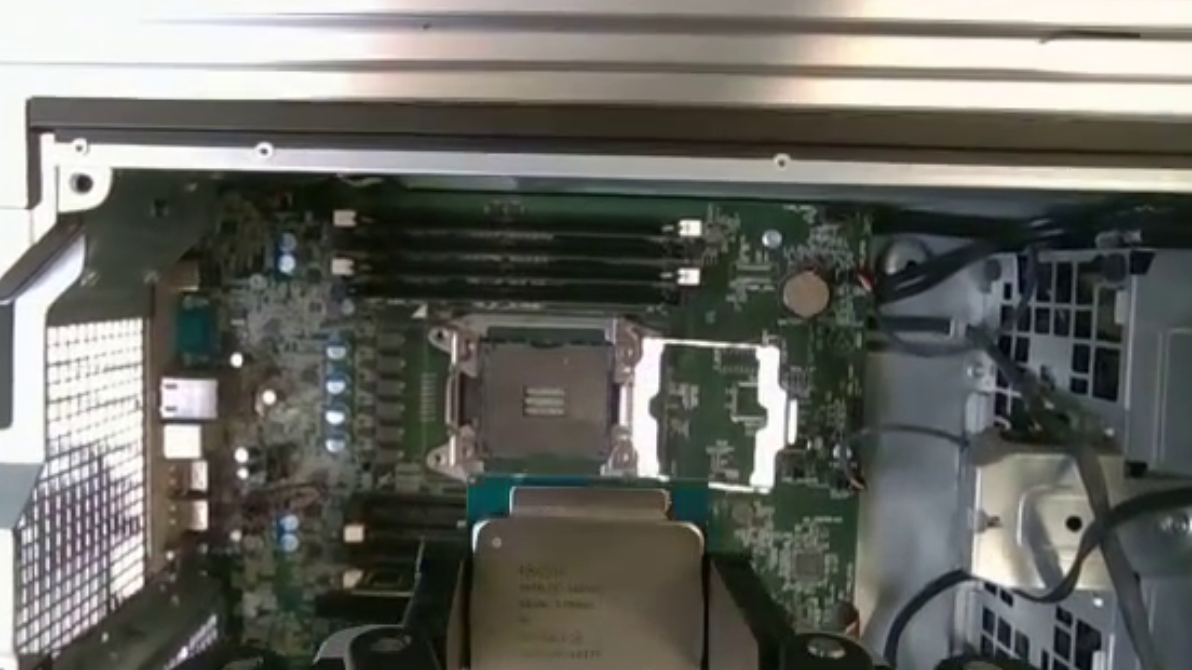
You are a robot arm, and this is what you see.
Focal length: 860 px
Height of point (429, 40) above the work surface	0.00 metres
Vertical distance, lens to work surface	0.40 metres
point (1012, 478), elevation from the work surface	0.10 metres
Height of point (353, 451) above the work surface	0.02 metres
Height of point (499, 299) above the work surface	0.02 metres
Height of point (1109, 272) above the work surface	0.08 metres
